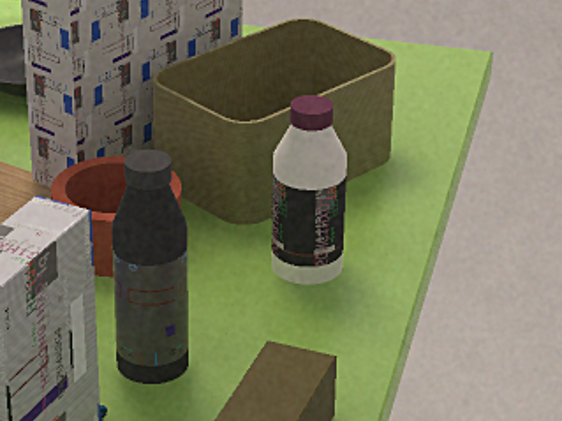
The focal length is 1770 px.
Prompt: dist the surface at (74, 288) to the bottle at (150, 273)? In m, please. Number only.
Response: 0.11

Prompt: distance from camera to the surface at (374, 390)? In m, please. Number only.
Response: 1.18

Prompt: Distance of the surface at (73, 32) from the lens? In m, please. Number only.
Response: 1.31

